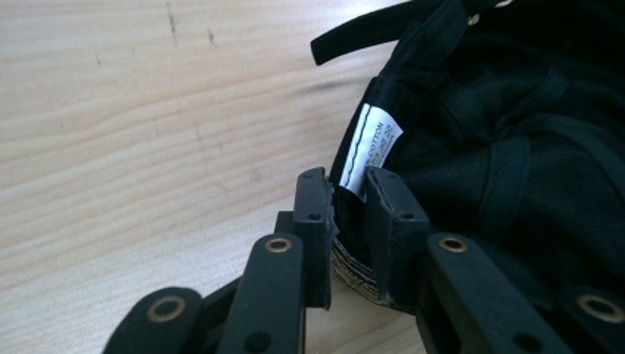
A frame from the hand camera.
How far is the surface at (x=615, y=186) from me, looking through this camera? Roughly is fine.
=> 11 centimetres
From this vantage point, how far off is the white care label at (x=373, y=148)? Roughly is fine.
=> 10 centimetres
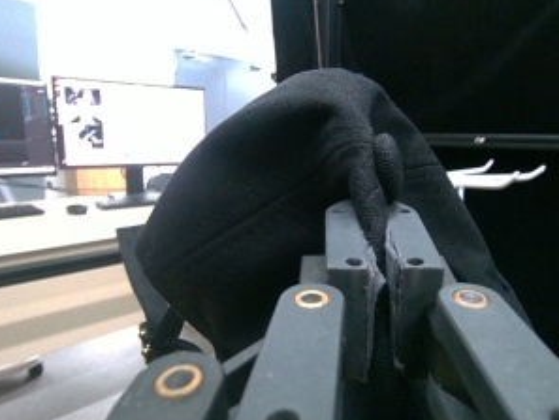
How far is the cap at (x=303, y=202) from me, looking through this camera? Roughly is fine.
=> 14 centimetres
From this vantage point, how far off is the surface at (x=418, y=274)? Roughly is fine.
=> 8 centimetres
